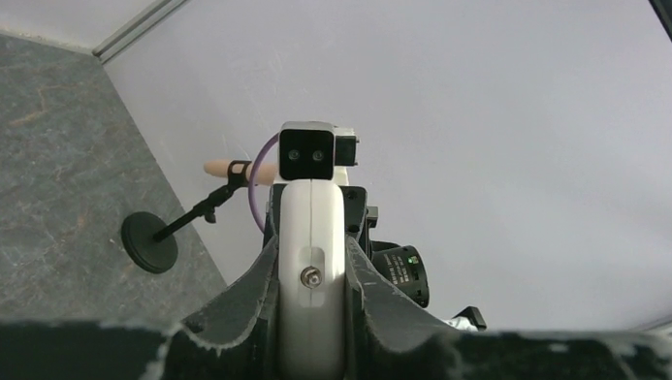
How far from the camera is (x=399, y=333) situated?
73mm

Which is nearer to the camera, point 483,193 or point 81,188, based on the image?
point 81,188

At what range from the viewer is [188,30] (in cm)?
86.3

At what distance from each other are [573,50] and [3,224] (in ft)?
3.03

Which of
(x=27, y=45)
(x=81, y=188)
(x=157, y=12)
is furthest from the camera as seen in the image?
(x=157, y=12)

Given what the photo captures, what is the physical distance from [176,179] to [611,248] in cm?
87.0

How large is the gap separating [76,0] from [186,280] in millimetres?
539

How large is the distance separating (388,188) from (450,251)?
6.90 inches

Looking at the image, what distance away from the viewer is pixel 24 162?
0.57 m

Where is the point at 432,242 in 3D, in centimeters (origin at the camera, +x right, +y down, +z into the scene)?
(19.0, 10.5, 84.1)

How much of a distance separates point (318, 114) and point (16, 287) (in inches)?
22.48

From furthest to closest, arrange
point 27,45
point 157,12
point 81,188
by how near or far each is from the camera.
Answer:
1. point 157,12
2. point 27,45
3. point 81,188

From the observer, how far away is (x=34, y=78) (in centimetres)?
66.1

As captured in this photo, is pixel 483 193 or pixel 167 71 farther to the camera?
pixel 167 71

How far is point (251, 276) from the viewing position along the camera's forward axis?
0.11m

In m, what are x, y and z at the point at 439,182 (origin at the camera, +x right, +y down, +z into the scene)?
(0.201, -0.014, 0.824)

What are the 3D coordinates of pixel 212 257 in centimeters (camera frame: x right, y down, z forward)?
(-26.8, 14.6, 89.4)

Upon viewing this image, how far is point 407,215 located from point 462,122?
0.21 metres

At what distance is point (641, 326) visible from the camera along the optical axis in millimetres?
802

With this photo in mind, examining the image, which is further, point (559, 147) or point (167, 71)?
point (167, 71)

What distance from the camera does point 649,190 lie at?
76.9cm

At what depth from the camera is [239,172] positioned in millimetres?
661

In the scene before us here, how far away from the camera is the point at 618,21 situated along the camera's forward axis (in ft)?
2.43
